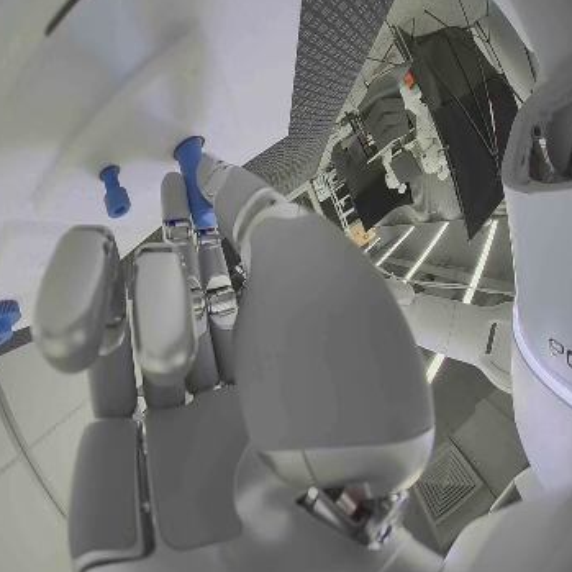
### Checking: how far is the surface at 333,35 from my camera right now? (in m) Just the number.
0.102

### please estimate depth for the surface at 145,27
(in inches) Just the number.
1.5

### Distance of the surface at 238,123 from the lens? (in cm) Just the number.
12.8

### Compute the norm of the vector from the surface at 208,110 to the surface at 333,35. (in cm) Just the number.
9.0

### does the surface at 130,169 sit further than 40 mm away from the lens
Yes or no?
yes

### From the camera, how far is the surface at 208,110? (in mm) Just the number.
98

